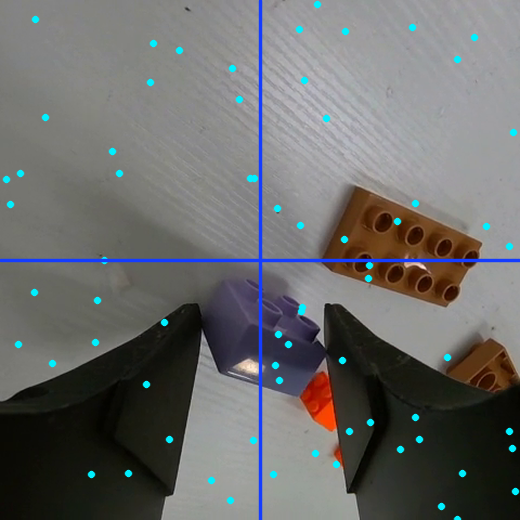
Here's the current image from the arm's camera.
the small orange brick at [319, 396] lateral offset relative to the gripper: 2.4 cm right
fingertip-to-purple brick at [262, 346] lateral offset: 0.2 cm right
